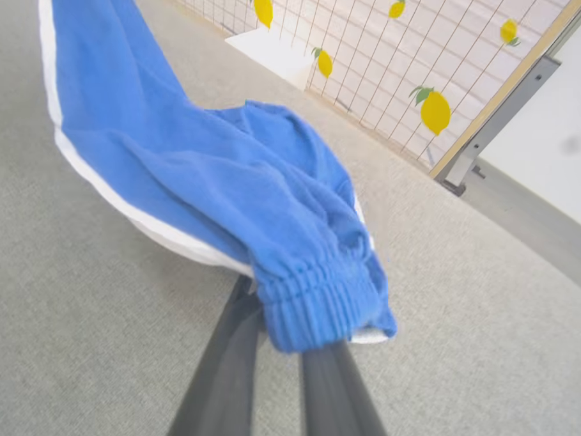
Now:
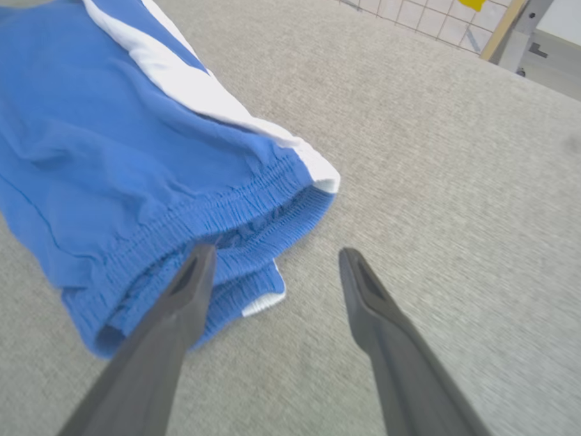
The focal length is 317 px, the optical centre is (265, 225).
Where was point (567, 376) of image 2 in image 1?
[452, 376]
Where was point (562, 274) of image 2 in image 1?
[456, 318]
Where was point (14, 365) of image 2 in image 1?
[100, 313]
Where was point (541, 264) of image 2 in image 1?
[445, 309]
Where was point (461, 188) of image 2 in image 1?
[404, 256]
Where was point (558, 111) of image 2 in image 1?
[470, 221]
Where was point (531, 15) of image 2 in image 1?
[475, 146]
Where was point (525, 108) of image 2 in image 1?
[450, 215]
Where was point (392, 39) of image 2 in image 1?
[374, 152]
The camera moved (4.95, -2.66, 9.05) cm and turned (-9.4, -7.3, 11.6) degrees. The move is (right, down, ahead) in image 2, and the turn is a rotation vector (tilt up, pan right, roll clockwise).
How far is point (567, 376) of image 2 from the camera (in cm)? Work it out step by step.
In image 1: (452, 376)
Lens distortion: too large to triangulate
Depth ≈ 14.0 cm
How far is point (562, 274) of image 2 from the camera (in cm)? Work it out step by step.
In image 1: (456, 318)
Lens distortion: too large to triangulate
Depth ≈ 16.1 cm
